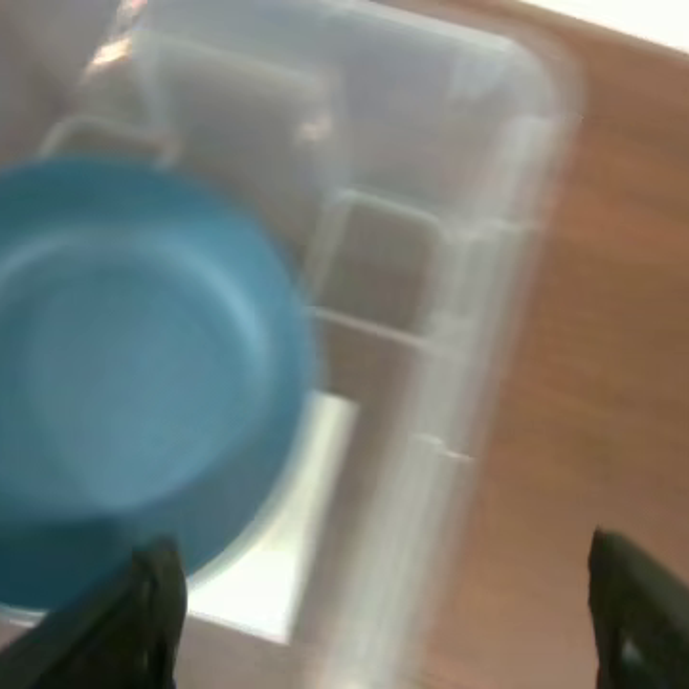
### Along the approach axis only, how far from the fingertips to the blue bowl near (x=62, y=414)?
Approx. 0.190 m.

